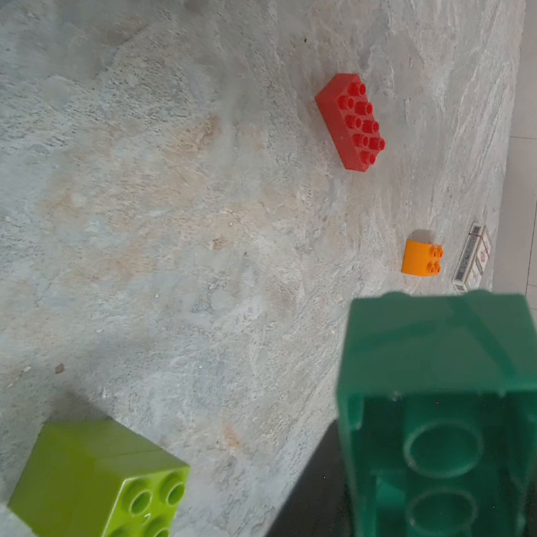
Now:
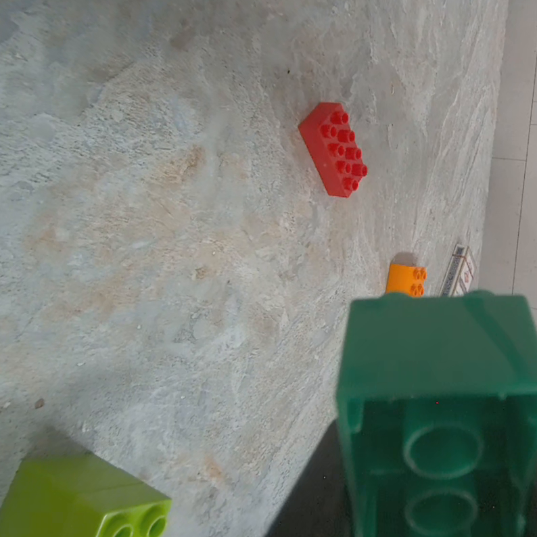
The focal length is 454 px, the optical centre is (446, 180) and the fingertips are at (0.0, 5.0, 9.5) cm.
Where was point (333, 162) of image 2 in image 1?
[350, 135]
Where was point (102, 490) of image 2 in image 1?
[122, 455]
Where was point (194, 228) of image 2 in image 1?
[211, 198]
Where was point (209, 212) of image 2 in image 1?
[226, 182]
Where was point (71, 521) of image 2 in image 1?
[91, 485]
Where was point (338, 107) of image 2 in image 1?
[355, 79]
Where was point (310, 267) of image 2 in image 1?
[326, 241]
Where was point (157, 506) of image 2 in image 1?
[176, 473]
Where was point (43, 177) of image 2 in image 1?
[58, 141]
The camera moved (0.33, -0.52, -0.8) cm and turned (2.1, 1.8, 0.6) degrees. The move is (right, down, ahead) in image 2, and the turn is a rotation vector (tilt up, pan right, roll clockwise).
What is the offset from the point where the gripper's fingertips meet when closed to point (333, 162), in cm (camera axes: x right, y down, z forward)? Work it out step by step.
Match in image 1: (350, 135)
Lens distortion: small
Corrected for the turn = (350, 135) rotated by (-2.1, -1.8, -0.6) degrees = (335, 153)
Parallax in y = 153 - 162 = -9 px, too small to triangulate
Depth by eye ≈ 33.2 cm
Right of the camera = (x - centre x) × depth / focal length = (333 - 446) × 33.2 / 454 = -8.3 cm
Down from the camera = (y - centre y) × depth / focal length = (162 - 180) × 33.2 / 454 = -1.3 cm
From the fingertips = (right, down, depth) - fingertips = (-8.3, -1.3, 33.2) - (0.0, 5.0, 9.5) = (-8.3, -6.3, 23.7) cm
Between the fingers? no
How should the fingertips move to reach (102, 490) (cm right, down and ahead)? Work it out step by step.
Match in image 1: (122, 455)
Lens distortion: small
Corrected for the turn = (122, 455) rotated by (-2.1, -1.8, -0.6) degrees = (95, 489)
Parallax in x = 95 - 102 = -7 px, too small to triangulate
Depth by eye ≈ 18.9 cm
Right of the camera ≈ -14.3 cm
Down from the camera ≈ 12.1 cm
From the fingertips = (right, down, depth) - fingertips = (-14.3, 12.1, 18.9) - (0.0, 5.0, 9.5) = (-14.3, 7.1, 9.4) cm
Between the fingers? no
